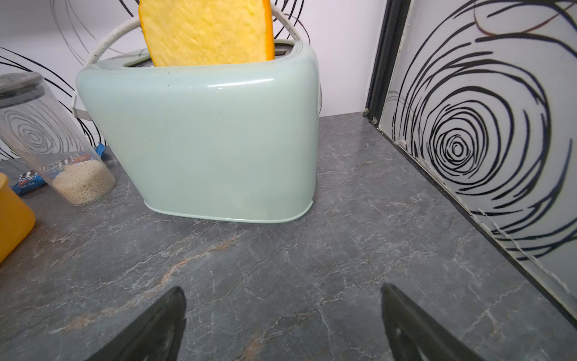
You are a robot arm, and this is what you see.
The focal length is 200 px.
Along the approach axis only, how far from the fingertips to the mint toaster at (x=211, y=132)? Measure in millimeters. about 105 mm
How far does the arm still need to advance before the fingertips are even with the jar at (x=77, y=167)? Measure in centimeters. about 18.6 cm
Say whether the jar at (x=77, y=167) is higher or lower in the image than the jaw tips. higher
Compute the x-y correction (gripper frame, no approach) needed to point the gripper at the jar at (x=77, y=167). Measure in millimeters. 281 mm left / 21 mm down
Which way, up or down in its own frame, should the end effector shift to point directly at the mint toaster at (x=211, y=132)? up
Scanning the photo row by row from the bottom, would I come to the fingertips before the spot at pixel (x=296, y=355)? no
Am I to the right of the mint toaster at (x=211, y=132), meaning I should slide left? yes
